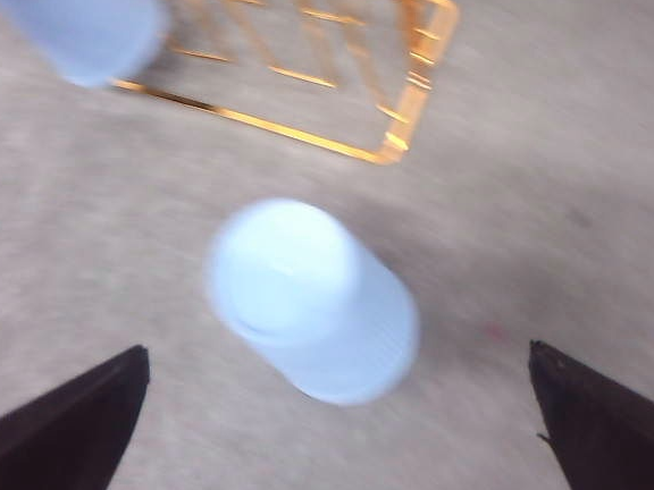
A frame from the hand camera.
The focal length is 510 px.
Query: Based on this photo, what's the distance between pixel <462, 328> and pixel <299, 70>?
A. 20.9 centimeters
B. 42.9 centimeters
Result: A
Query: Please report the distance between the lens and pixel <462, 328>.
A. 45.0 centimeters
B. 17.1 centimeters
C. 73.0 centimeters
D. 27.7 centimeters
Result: D
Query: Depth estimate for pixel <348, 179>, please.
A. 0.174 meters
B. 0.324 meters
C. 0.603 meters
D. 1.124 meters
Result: B
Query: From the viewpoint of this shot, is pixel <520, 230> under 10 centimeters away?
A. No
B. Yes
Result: A
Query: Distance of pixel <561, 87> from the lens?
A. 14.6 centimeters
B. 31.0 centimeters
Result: B
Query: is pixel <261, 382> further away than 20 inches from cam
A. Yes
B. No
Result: B
